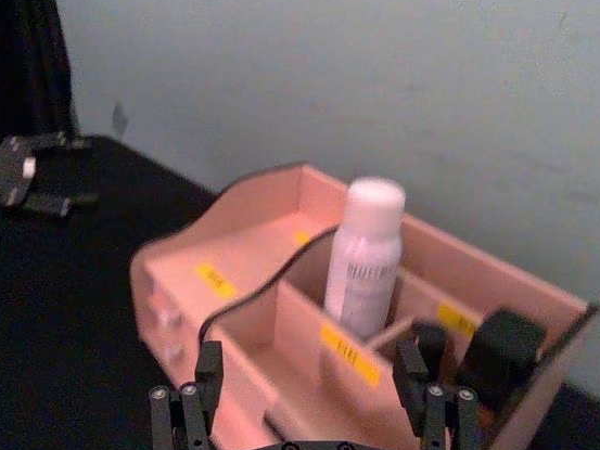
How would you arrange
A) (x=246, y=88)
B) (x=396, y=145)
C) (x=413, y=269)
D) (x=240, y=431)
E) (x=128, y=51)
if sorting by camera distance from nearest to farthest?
(x=240, y=431)
(x=413, y=269)
(x=396, y=145)
(x=246, y=88)
(x=128, y=51)

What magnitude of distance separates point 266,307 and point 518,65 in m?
0.273

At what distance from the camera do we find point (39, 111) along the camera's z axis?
2.978ft

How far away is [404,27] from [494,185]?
166 mm

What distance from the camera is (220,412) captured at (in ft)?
1.063

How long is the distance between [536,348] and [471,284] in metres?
0.105

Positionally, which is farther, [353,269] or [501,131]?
[501,131]

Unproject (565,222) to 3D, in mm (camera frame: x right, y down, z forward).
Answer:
(217, -2, 352)

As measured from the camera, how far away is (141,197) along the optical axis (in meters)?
0.642

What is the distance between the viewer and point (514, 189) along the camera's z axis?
37.0 cm

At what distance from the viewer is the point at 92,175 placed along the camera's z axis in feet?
2.303

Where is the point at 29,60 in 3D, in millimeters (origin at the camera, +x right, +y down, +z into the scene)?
(-559, -341, 857)

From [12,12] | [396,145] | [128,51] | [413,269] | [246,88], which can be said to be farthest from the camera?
[12,12]

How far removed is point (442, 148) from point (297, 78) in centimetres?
19.1

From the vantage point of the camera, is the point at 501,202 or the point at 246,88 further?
the point at 246,88

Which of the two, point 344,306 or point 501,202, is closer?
point 344,306

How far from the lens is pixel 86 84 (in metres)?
0.885

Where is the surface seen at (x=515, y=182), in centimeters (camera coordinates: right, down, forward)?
(18.5, -3.6, 36.8)

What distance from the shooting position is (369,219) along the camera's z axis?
25.0cm

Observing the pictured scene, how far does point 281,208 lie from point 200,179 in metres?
0.306

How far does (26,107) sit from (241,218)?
0.774 m

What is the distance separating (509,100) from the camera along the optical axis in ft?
1.150

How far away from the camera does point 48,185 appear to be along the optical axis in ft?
2.142
